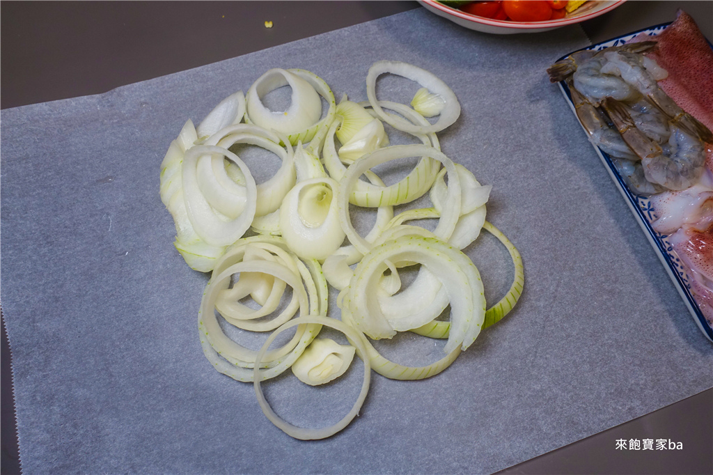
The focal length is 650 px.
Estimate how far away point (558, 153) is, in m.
0.47
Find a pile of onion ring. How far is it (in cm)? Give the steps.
Location: (320, 227)
Endpoints: (180, 132), (477, 332)
Span in the image = √((477 - 180)² + (332 - 132)²) = 358 px
True span ≈ 23.1 cm
Distance from the camera = focal length × true span / span in the image = 650 × 23.1 / 358 = 41.9 cm
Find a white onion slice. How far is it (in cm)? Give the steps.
Location: (440, 267)
Endpoints: (351, 279), (482, 294)
Span in the image = √((482 - 351)² + (294 - 279)²) = 132 px
True span ≈ 8.0 cm
Distance from the camera = focal length × true span / span in the image = 650 × 8.0 / 132 = 39.4 cm
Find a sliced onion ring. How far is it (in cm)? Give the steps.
Location: (389, 156)
Endpoints: (336, 193), (459, 184)
Span in the image = √((459 - 336)² + (193 - 184)²) = 123 px
True span ≈ 8.0 cm
Distance from the camera = focal length × true span / span in the image = 650 × 8.0 / 123 = 42.3 cm
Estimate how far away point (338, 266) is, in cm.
40.9
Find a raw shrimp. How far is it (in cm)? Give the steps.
Location: (587, 54)
Endpoints: (546, 71), (654, 41)
Span in the image = √((654 - 546)² + (71 - 41)²) = 112 px
True span ≈ 7.9 cm
Distance from the camera = focal length × true span / span in the image = 650 × 7.9 / 112 = 45.8 cm
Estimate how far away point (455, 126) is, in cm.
47.5
